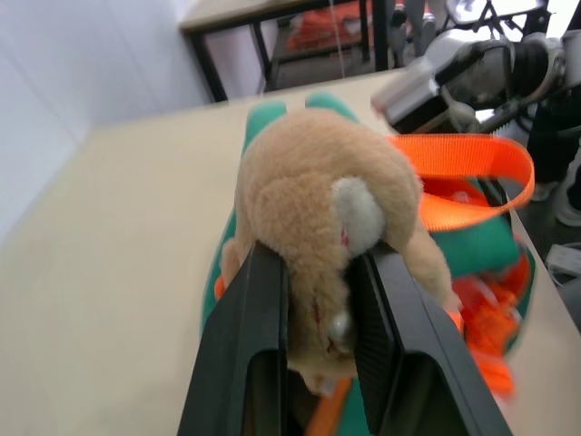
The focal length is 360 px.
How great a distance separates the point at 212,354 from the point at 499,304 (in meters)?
0.270

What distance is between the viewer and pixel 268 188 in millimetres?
81

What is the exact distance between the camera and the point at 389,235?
0.270 feet

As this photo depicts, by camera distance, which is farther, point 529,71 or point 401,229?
point 529,71

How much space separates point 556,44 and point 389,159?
356 millimetres

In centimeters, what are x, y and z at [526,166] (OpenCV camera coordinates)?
(10.7, -2.4, 16.1)

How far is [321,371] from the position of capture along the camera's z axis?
0.266 feet

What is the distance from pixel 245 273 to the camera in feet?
0.228

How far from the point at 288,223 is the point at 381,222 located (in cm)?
2.1

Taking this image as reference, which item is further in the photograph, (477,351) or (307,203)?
(477,351)

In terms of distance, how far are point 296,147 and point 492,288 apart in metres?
0.247

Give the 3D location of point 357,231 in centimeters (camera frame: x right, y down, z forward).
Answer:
(1.4, 0.2, 7.7)

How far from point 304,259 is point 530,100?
1.173 feet

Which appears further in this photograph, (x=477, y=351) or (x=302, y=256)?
(x=477, y=351)

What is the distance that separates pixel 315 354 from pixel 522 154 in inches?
5.69

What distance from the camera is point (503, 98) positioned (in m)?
0.313

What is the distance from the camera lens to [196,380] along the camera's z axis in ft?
0.197

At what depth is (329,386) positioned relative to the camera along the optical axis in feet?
0.301

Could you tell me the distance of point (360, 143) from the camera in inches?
3.28

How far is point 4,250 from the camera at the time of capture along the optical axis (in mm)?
568

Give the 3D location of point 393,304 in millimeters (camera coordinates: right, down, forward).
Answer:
(19, 16, 65)
